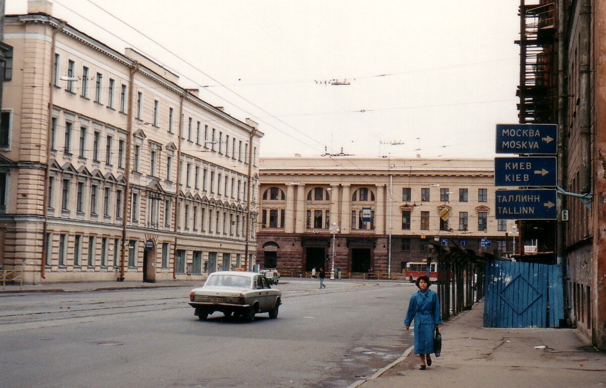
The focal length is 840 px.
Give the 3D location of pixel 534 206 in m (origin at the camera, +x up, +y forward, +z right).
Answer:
(-0.27, 18.09, 5.00)

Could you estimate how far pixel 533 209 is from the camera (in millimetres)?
18094

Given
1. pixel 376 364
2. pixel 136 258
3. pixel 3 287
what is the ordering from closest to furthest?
1. pixel 376 364
2. pixel 3 287
3. pixel 136 258

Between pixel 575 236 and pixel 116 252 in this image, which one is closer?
pixel 575 236

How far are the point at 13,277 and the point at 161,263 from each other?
18.6m

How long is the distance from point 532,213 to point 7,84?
3533cm

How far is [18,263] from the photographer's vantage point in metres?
44.5

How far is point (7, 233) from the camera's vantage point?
45000mm

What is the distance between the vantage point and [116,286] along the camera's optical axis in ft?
154

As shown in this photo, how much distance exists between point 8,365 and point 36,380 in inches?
58.6

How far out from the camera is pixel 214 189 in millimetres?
73500

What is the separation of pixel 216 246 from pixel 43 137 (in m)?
30.2

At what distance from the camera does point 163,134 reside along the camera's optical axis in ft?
203

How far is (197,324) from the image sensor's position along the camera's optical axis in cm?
2147

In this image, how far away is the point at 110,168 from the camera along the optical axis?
5375 centimetres

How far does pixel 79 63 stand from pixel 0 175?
8423mm

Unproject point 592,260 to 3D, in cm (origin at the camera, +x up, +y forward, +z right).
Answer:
(-137, 1728, 597)

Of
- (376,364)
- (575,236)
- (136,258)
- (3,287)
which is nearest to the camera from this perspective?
(376,364)

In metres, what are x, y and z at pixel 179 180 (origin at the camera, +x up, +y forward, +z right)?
(1.08, 64.88, -9.57)

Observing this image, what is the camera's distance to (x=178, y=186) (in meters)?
64.8

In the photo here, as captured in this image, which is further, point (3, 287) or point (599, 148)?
point (3, 287)

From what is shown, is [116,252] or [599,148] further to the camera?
[116,252]

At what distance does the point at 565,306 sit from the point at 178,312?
11.5m
